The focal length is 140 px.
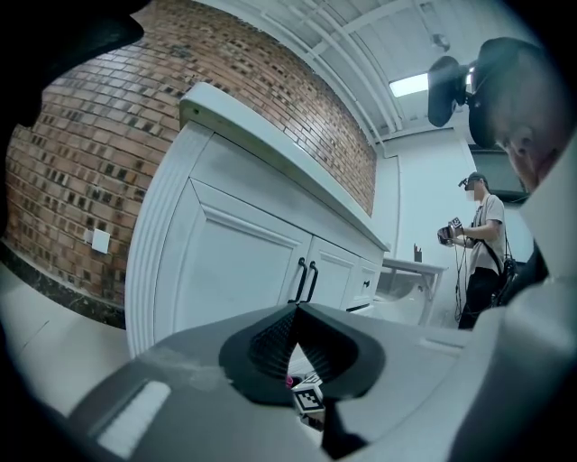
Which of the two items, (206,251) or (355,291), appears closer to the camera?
(206,251)

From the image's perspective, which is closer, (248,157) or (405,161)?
(248,157)

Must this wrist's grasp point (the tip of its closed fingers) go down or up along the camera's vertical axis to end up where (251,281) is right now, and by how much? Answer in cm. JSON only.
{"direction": "down", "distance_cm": 4.3}

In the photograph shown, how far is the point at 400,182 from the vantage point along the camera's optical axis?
1.494m

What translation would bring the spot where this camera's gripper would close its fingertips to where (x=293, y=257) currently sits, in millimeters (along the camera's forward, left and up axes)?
(200, 3, -4)

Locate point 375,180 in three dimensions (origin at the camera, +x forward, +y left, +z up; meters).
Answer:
(1.773, -1.256, 0.787)

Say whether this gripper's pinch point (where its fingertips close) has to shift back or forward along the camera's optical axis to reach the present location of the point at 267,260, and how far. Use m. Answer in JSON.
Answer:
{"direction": "forward", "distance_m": 0.161}

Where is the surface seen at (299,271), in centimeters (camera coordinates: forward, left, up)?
(32.1, -2.0, -9.3)

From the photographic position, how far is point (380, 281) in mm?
1334

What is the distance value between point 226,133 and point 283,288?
12.85 inches

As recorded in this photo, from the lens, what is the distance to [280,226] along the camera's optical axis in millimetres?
282

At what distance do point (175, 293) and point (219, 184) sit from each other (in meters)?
0.189

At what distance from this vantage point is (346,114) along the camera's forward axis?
1.296m

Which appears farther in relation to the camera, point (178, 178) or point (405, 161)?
point (405, 161)

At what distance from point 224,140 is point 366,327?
0.300m

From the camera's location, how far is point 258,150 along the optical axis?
21.9 centimetres

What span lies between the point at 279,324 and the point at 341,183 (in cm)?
133.3

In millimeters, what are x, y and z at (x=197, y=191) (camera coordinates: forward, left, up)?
(181, 144, 63)

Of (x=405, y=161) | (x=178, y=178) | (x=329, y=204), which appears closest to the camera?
(x=178, y=178)

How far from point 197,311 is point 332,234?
37.0 cm

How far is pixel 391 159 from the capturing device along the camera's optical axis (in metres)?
1.654

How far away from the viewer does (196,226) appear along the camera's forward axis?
18.5 centimetres

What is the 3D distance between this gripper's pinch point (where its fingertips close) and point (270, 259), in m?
0.174

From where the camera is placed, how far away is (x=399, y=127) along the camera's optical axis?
1.441 metres

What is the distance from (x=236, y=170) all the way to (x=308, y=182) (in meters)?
0.151

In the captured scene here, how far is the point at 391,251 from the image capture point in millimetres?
1375

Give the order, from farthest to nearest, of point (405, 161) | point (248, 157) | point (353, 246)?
point (405, 161)
point (353, 246)
point (248, 157)
